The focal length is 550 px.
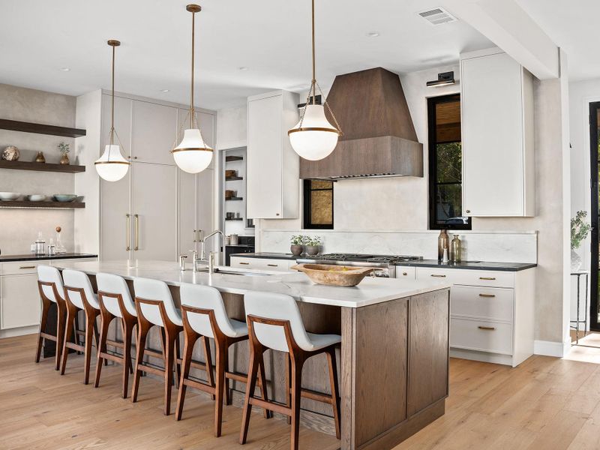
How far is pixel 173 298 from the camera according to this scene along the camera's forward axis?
4.27m

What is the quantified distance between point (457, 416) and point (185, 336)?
179cm

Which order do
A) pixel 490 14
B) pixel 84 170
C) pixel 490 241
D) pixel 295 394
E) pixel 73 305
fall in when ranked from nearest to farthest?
pixel 295 394
pixel 490 14
pixel 73 305
pixel 490 241
pixel 84 170

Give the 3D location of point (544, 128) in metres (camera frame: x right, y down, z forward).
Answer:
(2.26, -0.89, 5.00)

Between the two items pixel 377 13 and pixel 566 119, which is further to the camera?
pixel 566 119

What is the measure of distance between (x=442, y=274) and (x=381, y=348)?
7.28 feet

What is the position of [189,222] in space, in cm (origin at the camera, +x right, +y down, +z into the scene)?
(-152, -4, 758)

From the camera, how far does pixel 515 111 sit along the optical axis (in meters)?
4.81

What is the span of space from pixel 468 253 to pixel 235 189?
363 centimetres

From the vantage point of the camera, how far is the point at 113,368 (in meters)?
4.63

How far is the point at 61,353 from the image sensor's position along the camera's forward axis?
4752 millimetres

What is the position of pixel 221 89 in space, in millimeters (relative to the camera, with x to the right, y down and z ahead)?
(-949, -1642, 6651)

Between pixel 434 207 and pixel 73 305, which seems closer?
pixel 73 305

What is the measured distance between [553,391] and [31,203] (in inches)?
223

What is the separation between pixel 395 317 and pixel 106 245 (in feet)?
15.3

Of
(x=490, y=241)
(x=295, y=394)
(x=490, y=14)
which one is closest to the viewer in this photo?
(x=295, y=394)

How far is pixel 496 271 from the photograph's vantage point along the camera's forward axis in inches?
182

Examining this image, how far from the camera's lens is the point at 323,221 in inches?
264

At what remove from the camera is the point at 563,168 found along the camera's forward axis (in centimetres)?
492

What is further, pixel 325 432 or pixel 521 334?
pixel 521 334

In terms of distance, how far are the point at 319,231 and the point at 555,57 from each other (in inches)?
122

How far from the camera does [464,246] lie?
5441 mm

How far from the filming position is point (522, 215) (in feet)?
15.8
